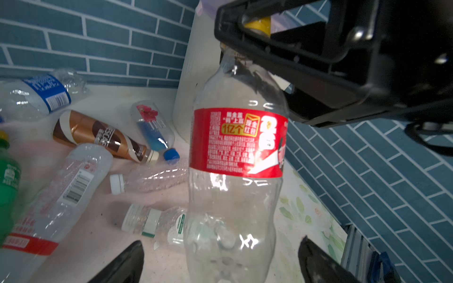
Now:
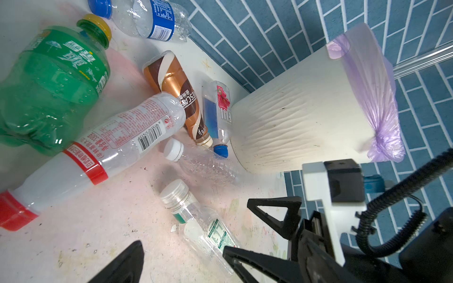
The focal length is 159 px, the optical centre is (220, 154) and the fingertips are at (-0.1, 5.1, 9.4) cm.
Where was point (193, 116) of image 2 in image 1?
[123, 145]
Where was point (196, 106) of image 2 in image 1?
[121, 135]
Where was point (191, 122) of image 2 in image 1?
[125, 150]
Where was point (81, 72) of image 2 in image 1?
out of view
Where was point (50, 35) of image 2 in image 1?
out of view
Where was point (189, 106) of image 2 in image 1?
[112, 140]
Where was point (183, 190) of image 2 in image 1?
[138, 210]
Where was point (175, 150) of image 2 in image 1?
[115, 184]
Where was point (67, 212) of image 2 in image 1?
out of view
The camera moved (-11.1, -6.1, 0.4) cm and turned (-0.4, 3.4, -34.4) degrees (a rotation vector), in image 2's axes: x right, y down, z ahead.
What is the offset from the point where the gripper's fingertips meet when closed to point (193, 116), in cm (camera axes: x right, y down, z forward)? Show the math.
In image 1: (123, 145)
Lens distortion: small
Without the rotation = (123, 145) rotated by (0.4, -3.4, 34.4) degrees = (134, 86)
Shift in x = 134 - 193 = -59 px
Pixels from centre = 134 - 220 = -86 px
Depth = (focal length · move right - pixels from centre · move ahead) / shift = (159 · (-11.1) - (-86) · 0.4) / (-59) = (-1764.9 - (-34.4)) / (-59) = -1730.5 / (-59) = 29.3 cm
Right of the camera ≈ -5.0 cm
Down from the camera ≈ -6.4 cm
From the fingertips = (right, down, depth) - fingertips = (-5.0, -6.4, 29.3) - (-0.1, 5.1, 9.4) = (-4.9, -11.5, 19.9) cm
Between the fingers? no
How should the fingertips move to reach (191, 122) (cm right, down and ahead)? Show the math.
In image 1: (125, 150)
Lens distortion: small
Without the rotation = (125, 150) rotated by (0.4, -3.4, 34.4) degrees = (132, 91)
Shift in x = 132 - 191 = -59 px
Pixels from centre = 132 - 220 = -88 px
Depth = (focal length · move right - pixels from centre · move ahead) / shift = (159 · (-11.1) - (-88) · 0.4) / (-59) = (-1764.9 - (-35.2)) / (-59) = -1729.7 / (-59) = 29.3 cm
Right of the camera ≈ -5.3 cm
Down from the camera ≈ -5.5 cm
From the fingertips = (right, down, depth) - fingertips = (-5.3, -5.5, 29.3) - (-0.1, 5.1, 9.4) = (-5.2, -10.6, 19.9) cm
Between the fingers? no
